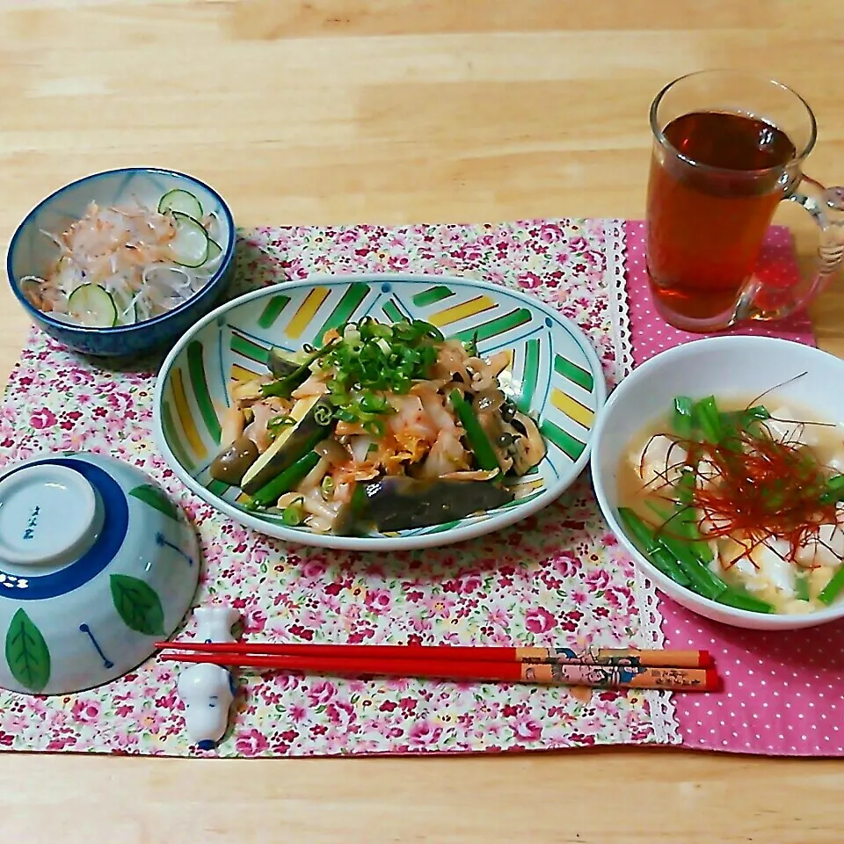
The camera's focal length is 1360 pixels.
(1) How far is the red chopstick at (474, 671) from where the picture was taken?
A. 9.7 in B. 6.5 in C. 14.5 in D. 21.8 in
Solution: D.
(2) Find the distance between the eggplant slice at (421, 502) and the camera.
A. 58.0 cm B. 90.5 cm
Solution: A.
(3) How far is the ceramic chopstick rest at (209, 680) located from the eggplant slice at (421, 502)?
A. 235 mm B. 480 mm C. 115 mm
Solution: C.
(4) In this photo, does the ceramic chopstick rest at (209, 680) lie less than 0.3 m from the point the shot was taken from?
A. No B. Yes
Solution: A.
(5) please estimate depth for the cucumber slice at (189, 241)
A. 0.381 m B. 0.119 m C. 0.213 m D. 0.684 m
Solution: D.
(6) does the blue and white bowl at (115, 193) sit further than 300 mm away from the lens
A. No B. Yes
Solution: B.
